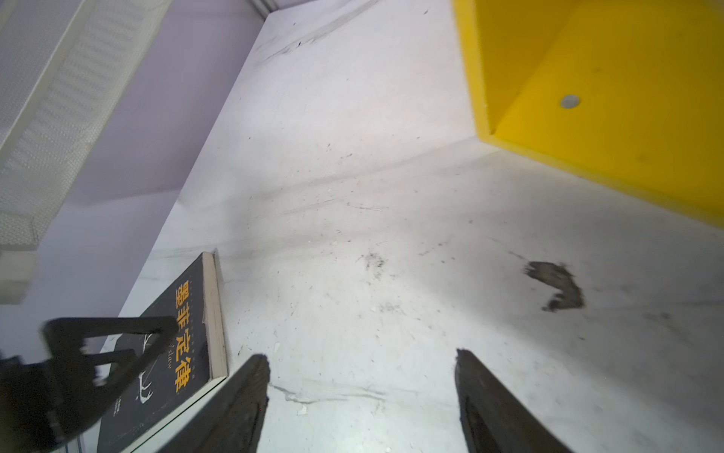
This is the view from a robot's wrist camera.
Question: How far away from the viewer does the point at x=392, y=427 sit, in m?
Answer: 0.171 metres

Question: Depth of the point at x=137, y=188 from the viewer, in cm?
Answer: 43.4 centimetres

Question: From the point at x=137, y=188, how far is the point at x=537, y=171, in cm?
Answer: 56.3 centimetres

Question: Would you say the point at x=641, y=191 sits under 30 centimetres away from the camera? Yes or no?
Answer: yes

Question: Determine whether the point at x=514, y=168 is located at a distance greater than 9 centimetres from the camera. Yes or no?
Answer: yes

